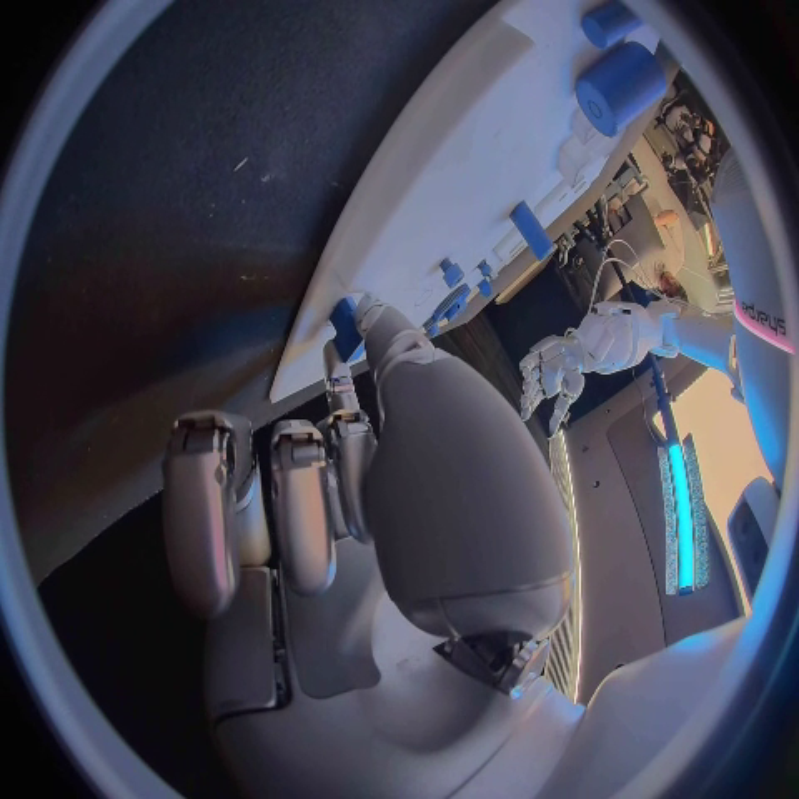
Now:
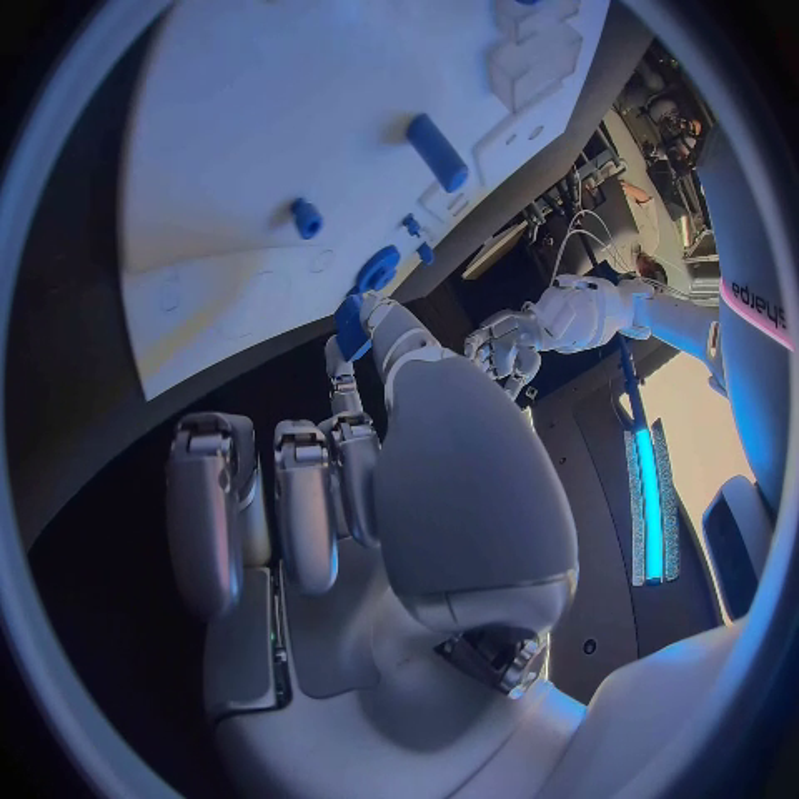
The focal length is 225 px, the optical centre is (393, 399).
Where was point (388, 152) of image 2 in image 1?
[497, 225]
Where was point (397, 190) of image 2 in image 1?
[486, 245]
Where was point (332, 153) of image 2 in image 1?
[474, 229]
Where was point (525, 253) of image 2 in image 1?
[556, 276]
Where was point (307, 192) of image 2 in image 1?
[452, 253]
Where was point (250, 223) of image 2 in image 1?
[418, 271]
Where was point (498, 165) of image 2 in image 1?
[550, 215]
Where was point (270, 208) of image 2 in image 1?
[432, 262]
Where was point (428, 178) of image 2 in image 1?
[504, 234]
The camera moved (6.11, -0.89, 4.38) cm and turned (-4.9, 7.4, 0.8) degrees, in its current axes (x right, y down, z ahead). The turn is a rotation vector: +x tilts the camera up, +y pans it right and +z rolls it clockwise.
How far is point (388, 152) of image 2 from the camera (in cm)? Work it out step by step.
Same point in image 1: (497, 225)
Lens distortion: too large to triangulate
Estimated depth ≈ 9.4 cm
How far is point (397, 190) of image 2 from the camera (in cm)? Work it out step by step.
Same point in image 1: (486, 245)
Lens distortion: too large to triangulate
Estimated depth ≈ 14.3 cm
